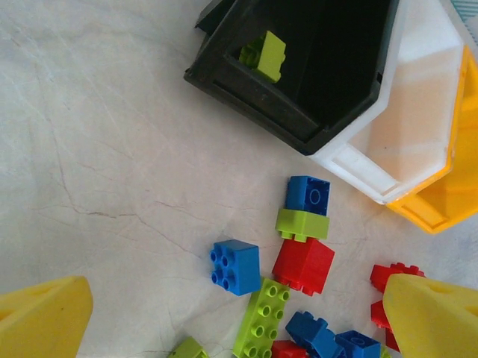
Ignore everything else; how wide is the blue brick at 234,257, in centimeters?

3.4 centimetres

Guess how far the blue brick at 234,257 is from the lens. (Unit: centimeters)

19.9 centimetres

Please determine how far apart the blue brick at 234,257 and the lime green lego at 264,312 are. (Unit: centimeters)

7.0 centimetres

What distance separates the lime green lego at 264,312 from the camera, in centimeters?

23.6 centimetres

